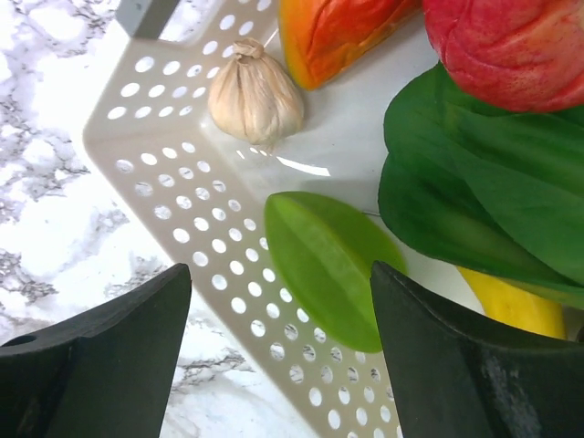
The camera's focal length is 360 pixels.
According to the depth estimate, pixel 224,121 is 18.1 centimetres from the camera.
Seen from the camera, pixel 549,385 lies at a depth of 4.9 centimetres.
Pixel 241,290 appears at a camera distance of 18.6 centimetres.
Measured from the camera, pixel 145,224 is 17.1 centimetres away.
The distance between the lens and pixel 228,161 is 23.4 centimetres.
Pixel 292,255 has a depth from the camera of 18.1 centimetres.
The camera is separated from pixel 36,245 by 35.8 centimetres.
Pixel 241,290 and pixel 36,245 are 29.0 centimetres apart.
